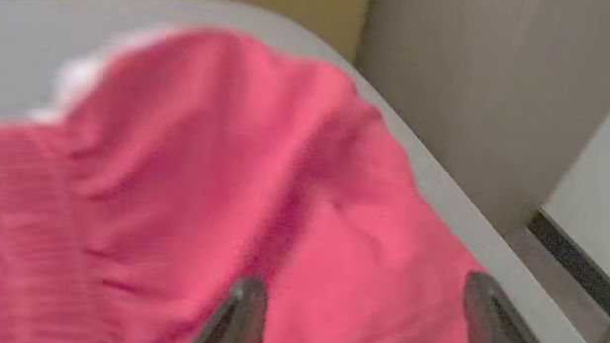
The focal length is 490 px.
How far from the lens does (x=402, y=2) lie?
551mm

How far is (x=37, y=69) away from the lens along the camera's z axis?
29.4 centimetres

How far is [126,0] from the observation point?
39.0 centimetres

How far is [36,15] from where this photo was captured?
34.4cm

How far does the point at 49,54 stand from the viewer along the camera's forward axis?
308mm

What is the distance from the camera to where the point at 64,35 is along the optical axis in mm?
331
